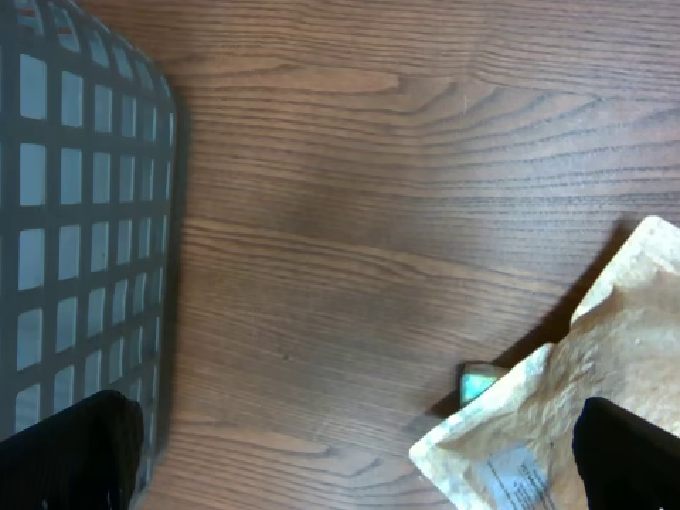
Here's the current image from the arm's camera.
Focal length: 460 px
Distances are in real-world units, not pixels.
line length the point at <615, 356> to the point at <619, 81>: 176 millimeters
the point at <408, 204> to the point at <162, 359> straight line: 218 millimeters
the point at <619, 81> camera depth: 289 millimeters
